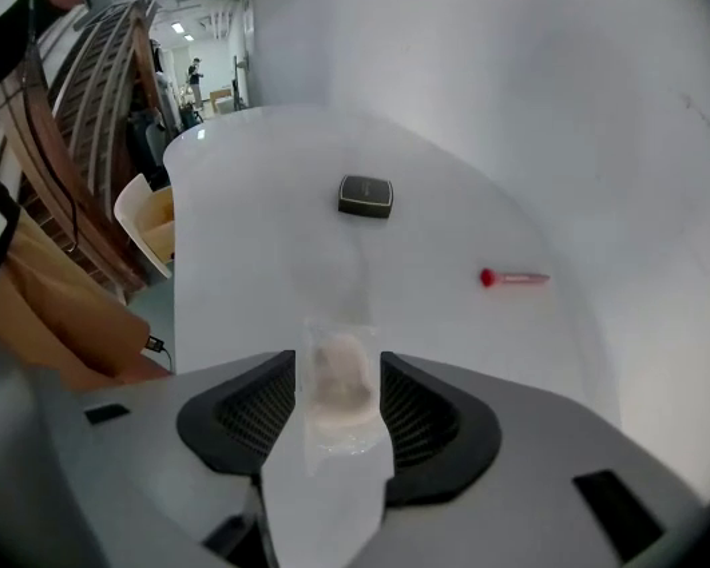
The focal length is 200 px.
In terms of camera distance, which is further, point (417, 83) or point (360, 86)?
point (360, 86)

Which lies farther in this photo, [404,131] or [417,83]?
[404,131]

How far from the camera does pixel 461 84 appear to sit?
275 mm

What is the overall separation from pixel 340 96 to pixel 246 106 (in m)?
3.48

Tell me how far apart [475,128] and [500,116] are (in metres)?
0.06

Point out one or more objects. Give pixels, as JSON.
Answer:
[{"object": "clear packet", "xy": [341, 393]}]

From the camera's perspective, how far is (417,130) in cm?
43.0

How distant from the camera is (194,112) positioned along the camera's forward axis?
2.01 metres

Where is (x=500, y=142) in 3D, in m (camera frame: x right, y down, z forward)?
(0.287, -0.260, 0.287)

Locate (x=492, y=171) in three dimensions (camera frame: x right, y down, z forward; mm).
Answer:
(286, -219, 333)

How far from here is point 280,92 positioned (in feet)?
3.60

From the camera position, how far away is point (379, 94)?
45.9 centimetres

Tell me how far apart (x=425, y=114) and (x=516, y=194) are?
29.0cm

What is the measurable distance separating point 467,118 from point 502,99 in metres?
0.09

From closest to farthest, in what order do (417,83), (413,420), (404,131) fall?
(413,420)
(417,83)
(404,131)

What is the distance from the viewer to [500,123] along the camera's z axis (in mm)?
266

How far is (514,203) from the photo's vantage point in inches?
12.83

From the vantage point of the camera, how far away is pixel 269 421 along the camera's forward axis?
0.251 feet
